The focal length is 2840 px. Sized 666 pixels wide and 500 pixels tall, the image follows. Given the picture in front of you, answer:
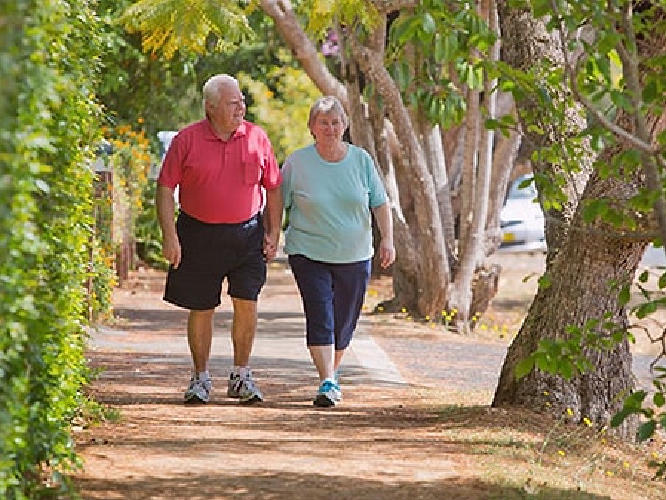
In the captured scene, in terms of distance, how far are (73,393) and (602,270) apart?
15.1ft

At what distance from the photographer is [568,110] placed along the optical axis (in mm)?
17352

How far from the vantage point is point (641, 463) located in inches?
622

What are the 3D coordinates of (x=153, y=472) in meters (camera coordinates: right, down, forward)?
(-0.78, 0.97, 12.39)

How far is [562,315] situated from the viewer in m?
16.1

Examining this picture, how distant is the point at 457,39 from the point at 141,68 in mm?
26793

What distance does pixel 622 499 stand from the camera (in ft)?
42.9

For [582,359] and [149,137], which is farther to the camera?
[149,137]

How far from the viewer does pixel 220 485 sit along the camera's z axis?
12050 mm

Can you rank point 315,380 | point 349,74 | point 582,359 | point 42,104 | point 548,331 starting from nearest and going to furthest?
point 42,104 → point 582,359 → point 548,331 → point 315,380 → point 349,74

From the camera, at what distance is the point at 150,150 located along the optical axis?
131 ft

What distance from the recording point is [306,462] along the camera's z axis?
43.1ft

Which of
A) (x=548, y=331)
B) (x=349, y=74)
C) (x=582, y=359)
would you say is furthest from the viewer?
(x=349, y=74)

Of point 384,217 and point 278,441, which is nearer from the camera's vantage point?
point 278,441

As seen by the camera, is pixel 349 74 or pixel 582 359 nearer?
pixel 582 359

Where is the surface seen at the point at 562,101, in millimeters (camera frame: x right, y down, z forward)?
(1238, -799, 15277)

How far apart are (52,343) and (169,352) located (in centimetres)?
1114

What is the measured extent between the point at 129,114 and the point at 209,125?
23.8 metres

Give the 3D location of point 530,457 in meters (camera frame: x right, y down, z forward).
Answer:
(0.97, 1.02, 14.00)

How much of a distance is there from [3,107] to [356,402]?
930cm

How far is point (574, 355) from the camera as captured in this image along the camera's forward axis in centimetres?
1265

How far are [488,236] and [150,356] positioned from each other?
9921 mm

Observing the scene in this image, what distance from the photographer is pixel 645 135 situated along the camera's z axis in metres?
11.8
